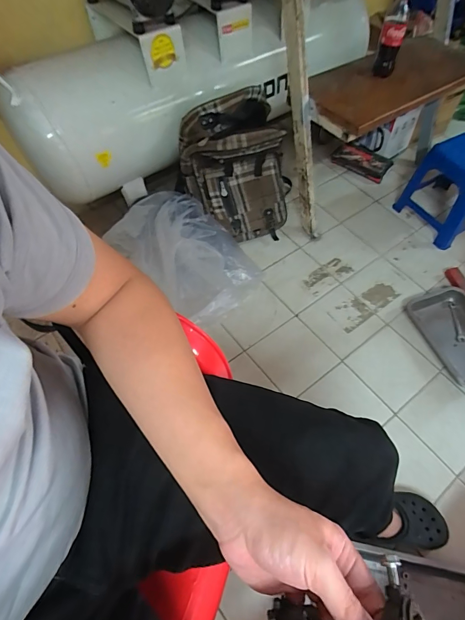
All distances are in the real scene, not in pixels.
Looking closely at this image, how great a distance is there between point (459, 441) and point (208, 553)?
744 mm

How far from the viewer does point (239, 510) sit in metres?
0.239

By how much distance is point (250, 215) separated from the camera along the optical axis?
1142 millimetres

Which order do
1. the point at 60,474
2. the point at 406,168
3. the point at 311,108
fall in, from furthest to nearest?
the point at 406,168 → the point at 311,108 → the point at 60,474

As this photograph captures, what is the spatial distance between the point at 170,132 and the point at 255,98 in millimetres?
252

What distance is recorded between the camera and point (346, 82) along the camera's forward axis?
38.92 inches

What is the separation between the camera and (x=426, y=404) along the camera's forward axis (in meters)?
0.857

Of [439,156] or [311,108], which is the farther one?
[439,156]

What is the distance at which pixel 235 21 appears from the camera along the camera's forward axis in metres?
0.971

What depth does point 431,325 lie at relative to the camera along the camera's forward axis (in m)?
0.993

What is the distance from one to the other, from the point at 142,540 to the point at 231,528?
14.4cm

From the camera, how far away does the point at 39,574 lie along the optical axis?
0.917ft

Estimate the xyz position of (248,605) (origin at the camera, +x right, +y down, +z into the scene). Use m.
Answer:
(0.033, 0.598, 0.672)

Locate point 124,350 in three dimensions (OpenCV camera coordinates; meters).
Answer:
(-0.087, 0.035, 0.298)

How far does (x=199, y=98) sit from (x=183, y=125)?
14.7 cm

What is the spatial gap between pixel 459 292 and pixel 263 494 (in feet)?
3.341

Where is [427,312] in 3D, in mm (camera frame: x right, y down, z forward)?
(596, 10, 1015)

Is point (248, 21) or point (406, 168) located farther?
point (406, 168)

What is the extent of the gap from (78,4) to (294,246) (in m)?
0.814

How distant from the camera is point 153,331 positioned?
303 mm

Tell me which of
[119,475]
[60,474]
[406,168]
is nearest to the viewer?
[60,474]

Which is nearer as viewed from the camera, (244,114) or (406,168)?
(244,114)

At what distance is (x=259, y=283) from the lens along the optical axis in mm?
1092
